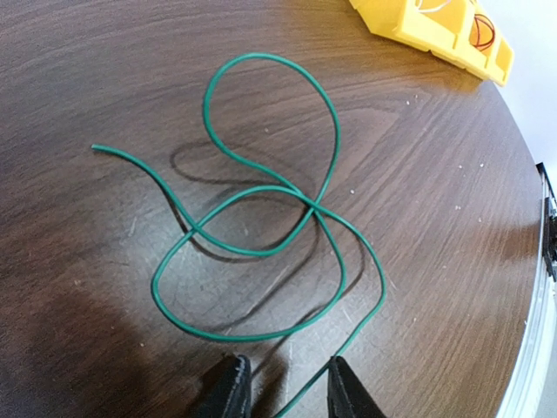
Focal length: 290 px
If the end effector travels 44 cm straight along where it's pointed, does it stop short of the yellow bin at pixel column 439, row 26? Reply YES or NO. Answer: NO.
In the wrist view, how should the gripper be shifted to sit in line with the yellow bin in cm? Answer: right by 14.1, up by 16.4
